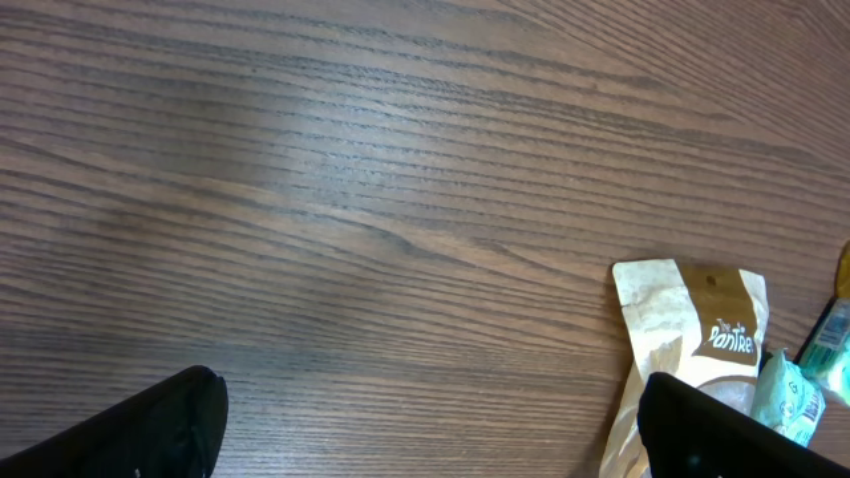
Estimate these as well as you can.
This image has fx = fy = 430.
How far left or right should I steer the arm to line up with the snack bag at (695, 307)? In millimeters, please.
For the snack bag at (695, 307): 163 mm to the right.
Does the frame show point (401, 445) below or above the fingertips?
Point (401, 445) appears below the fingertips in the frame.
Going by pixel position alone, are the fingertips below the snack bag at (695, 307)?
Yes.
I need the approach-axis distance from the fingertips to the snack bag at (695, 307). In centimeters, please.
It's 14.4 cm.
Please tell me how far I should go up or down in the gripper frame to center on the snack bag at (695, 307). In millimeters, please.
The gripper's vertical error to the snack bag at (695, 307), expressed in its own frame, is 78 mm down.
